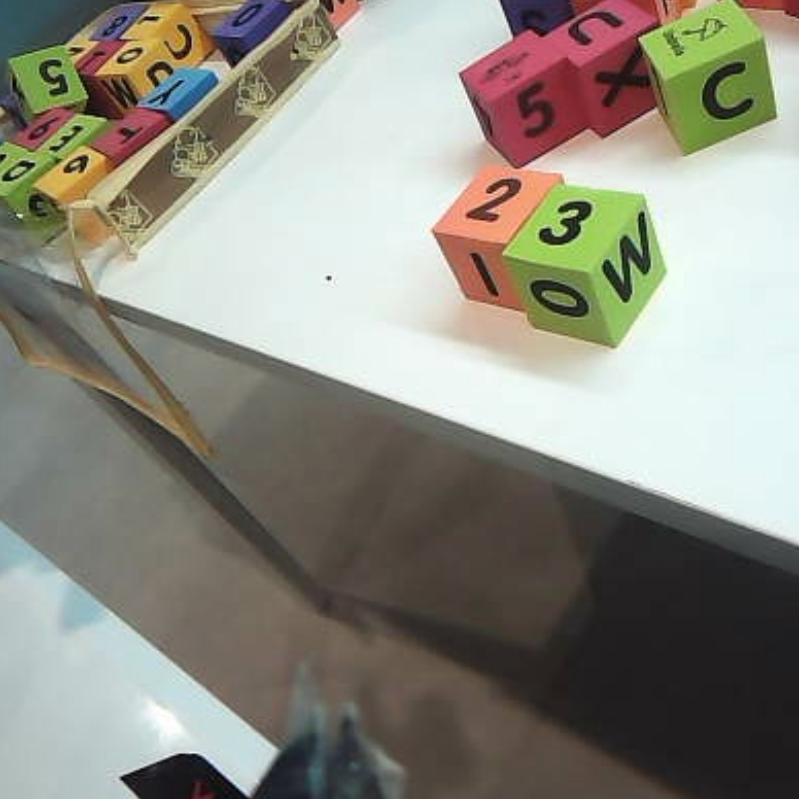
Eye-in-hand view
1. Does the TCP fall short of the orange block located at <474, 231> after 30 in along its heading?
a) No
b) Yes
a
2. For the next grasp on the orange block located at <474, 231>, shift left or shift right?
a) right
b) left
a
